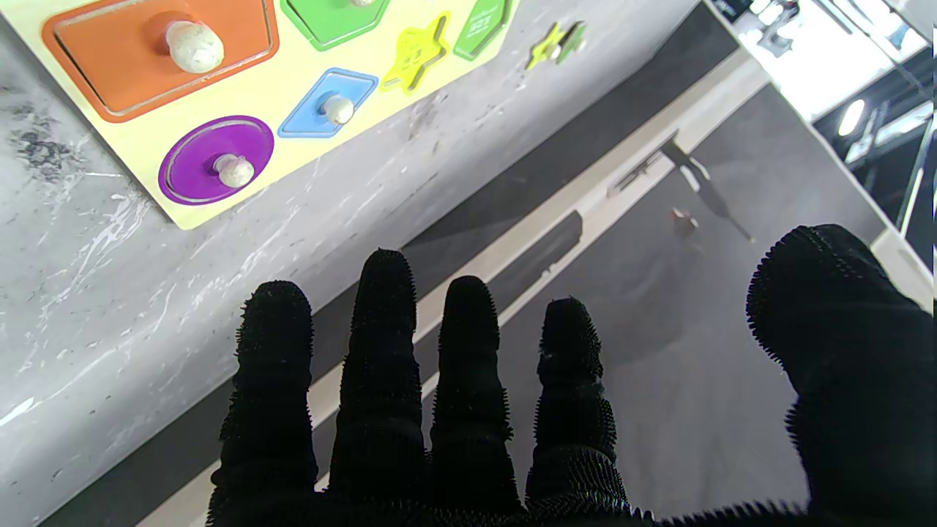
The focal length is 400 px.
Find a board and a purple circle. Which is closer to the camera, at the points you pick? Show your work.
Board: pixel (222, 88), depth ≈ 14.1 cm
Purple circle: pixel (236, 134), depth ≈ 16.2 cm
Compare the depths: 14.1 < 16.2
Closer: board
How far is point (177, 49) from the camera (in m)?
0.110
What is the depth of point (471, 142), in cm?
41.6
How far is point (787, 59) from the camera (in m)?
2.743
